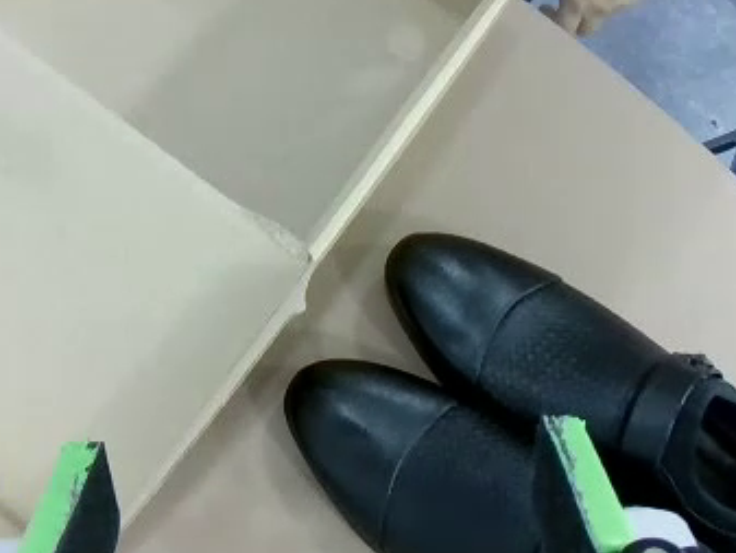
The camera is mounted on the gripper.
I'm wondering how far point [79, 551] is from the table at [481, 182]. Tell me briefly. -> approx 37 cm
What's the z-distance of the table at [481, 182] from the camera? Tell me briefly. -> Maybe 45 cm.
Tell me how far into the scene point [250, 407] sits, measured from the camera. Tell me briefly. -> The camera is 40 cm from point [250, 407].
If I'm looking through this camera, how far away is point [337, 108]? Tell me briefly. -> It's roughly 44 cm from the lens.
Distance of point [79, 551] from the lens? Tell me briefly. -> Point [79, 551] sits about 11 cm away.
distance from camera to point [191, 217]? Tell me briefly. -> Around 30 cm.
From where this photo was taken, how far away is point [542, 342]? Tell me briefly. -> I'd say 38 cm.
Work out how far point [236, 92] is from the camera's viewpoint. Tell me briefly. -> Point [236, 92] sits about 43 cm away.
